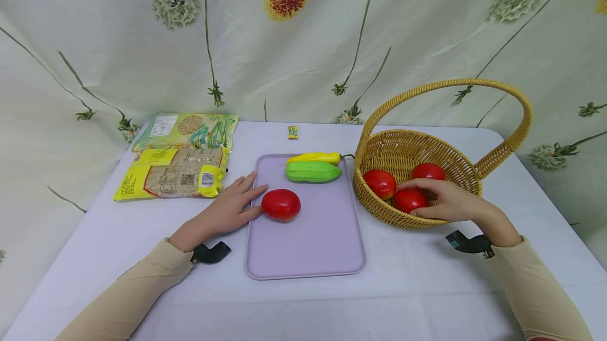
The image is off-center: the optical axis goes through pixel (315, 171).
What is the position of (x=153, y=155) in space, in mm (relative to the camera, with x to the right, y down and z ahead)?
(-352, -38, 498)

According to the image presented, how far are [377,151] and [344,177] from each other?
0.122 meters

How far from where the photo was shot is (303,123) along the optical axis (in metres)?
0.661

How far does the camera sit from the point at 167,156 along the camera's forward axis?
49.3 centimetres

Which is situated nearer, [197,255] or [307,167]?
[197,255]

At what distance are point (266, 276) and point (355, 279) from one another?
0.509ft

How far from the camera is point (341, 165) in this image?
0.553m

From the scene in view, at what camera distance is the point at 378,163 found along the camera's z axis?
22.48 inches

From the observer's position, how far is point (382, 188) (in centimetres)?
45.8

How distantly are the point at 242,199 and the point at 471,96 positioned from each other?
2.063ft

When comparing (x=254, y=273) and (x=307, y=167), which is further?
(x=307, y=167)

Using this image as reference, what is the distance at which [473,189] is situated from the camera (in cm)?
46.1

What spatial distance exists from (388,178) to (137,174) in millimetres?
509

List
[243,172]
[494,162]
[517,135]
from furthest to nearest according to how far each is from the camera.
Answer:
[243,172] > [494,162] > [517,135]

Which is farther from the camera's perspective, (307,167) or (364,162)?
(364,162)

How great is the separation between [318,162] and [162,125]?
16.19 inches

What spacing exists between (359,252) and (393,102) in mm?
298

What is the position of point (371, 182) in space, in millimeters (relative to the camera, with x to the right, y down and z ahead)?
(115, 27, 469)

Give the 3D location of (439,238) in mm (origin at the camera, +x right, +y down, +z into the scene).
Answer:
(250, 152, 461)

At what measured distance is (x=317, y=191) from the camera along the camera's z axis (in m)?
0.505

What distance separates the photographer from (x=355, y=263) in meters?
0.417

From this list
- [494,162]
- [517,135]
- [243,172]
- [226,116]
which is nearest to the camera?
[517,135]

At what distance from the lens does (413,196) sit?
0.440 metres
